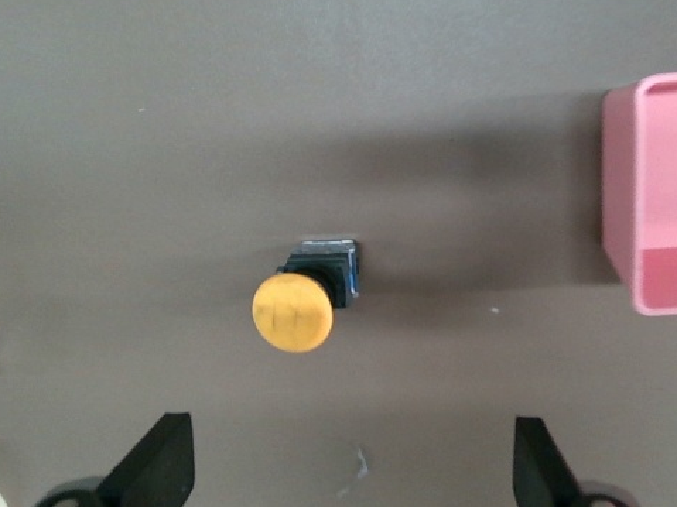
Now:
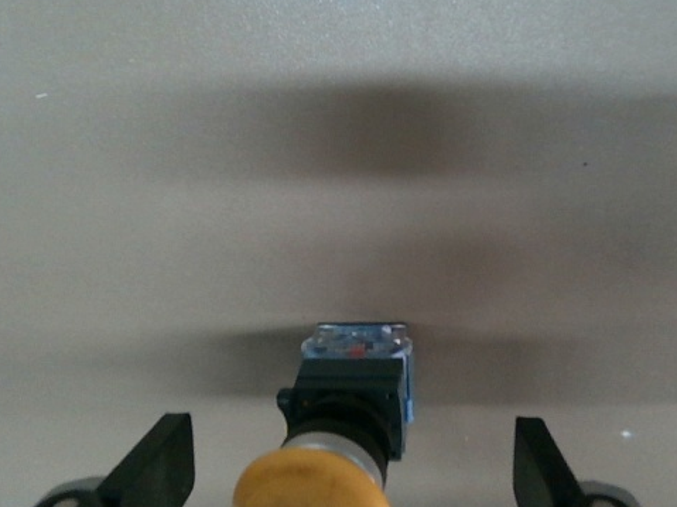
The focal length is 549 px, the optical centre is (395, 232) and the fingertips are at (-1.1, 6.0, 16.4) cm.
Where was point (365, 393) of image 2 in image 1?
[324, 265]
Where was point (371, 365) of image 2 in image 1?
[329, 254]
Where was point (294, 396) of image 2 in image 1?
[285, 268]
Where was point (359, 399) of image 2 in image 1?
[321, 267]
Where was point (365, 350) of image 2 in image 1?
[327, 250]
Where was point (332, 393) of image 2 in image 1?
[306, 263]
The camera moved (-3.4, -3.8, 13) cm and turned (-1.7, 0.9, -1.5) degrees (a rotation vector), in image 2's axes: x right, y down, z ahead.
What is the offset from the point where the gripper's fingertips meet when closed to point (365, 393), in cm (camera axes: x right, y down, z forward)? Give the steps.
Match in image 1: (324, 265)
Lens distortion: small
Corrected for the turn = (324, 265) rotated by (1.7, -0.9, 1.5) degrees = (315, 247)
Disparity in y = 247 - 393 = -146 px
Pixels from centre = 247 - 232 = 15 px
Depth = (focal length * move down - pixels from centre * move ahead) / disparity = (549 * (-3.8) - 15 * 13) / (-146) = (-2086.2 - 195) / (-146) = -2281.2 / (-146) = 15.6 cm
Right of the camera = (x - centre x) * depth / focal length = (365 - 395) * 15.6 / 549 = -0.9 cm
Down from the camera = (y - centre y) * depth / focal length = (393 - 232) * 15.6 / 549 = 4.6 cm
From the fingertips = (right, down, depth) - fingertips = (-0.9, 4.6, 15.6) - (-1.1, 6.0, 16.4) = (0.2, -1.4, -0.8) cm
If I closed now, would that point be between the fingertips? maybe
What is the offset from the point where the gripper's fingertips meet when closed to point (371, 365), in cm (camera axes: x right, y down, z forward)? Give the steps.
Match in image 1: (329, 254)
Lens distortion: small
Corrected for the turn = (329, 254) rotated by (1.7, -0.9, 1.5) degrees = (320, 236)
Disparity in y = 236 - 365 = -129 px
Pixels from centre = 236 - 232 = 4 px
Depth = (focal length * move down - pixels from centre * move ahead) / disparity = (549 * (-3.8) - 4 * 13) / (-129) = (-2086.2 - 52) / (-129) = -2138.2 / (-129) = 16.6 cm
Right of the camera = (x - centre x) * depth / focal length = (371 - 395) * 16.6 / 549 = -0.7 cm
Down from the camera = (y - centre y) * depth / focal length = (365 - 232) * 16.6 / 549 = 4.0 cm
From the fingertips = (right, down, depth) - fingertips = (-0.7, 4.0, 16.6) - (-1.1, 6.0, 16.4) = (0.4, -2.0, 0.2) cm
If I closed now, would that point be between the fingertips? no
